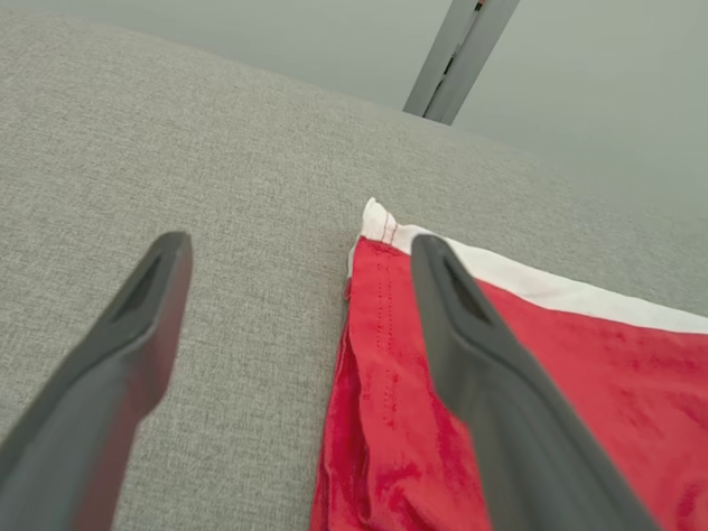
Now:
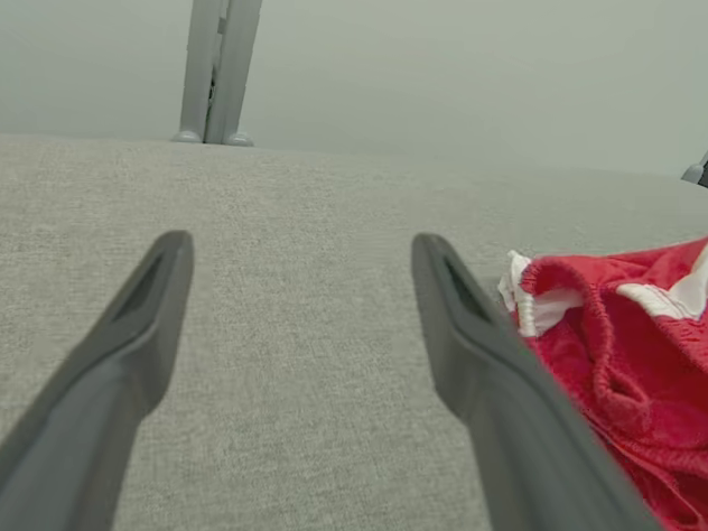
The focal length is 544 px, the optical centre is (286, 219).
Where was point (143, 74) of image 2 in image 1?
[386, 60]
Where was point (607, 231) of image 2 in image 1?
out of view
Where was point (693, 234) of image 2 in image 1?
out of view
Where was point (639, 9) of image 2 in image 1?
out of view
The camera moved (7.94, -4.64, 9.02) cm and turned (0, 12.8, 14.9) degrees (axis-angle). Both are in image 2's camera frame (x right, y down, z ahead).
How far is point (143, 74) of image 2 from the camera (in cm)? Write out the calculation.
Same point in image 1: (386, 60)
Lens distortion: small
With the camera's turn undone = (386, 60) rotated by (0, -12.8, -14.9) degrees = (221, 57)
Disparity in x = 221 − 143 = 78 px
Pixels from centre = 221 − 286 = -65 px
Depth = (focal length × move right − pixels from centre × move ahead) / disparity = (544 × 7.94 − (-65) × 9.02) / 78 = (4319.36 − (-586.3)) / 78 = 4905.66 / 78 = 62.9 cm
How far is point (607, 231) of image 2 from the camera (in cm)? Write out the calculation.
Same point in image 1: out of view, so can't triangulate
Depth by eye ≈ 39.9 cm
